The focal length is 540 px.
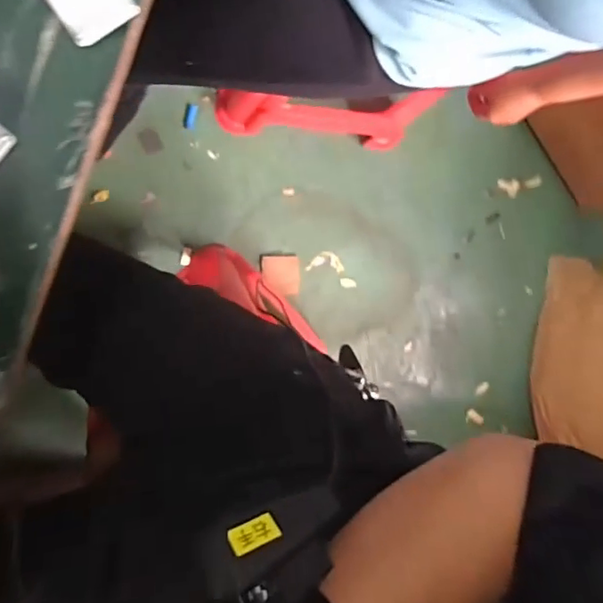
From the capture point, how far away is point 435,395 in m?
1.28

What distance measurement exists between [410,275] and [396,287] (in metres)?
0.04

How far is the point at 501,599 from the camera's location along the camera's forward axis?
30.0 cm

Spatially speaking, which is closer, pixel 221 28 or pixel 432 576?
pixel 432 576

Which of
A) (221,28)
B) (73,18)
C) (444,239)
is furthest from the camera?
(444,239)

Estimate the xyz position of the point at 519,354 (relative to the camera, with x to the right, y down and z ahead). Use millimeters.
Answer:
(469, 97, 1317)

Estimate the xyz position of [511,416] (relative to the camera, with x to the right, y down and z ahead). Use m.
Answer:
(0.447, 0.231, 1.331)

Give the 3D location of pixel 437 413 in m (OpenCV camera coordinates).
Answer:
(0.282, 0.224, 1.288)

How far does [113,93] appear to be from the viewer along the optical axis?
1.005 ft

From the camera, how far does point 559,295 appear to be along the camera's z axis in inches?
50.34

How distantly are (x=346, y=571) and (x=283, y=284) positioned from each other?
2.863ft

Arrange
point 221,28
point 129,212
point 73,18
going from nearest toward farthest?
point 73,18
point 221,28
point 129,212

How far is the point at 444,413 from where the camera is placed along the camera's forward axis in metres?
1.29

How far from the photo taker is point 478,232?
4.058ft

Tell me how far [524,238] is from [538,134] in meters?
0.24

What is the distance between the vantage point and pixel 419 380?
127.0 centimetres

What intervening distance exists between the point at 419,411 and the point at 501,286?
32.9 centimetres

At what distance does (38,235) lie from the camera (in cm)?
31.1

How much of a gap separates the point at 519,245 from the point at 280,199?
55.7 centimetres

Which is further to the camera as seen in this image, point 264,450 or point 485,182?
point 485,182

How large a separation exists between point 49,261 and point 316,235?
2.850 ft

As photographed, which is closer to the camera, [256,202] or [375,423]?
[375,423]

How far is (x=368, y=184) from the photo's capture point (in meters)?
1.15
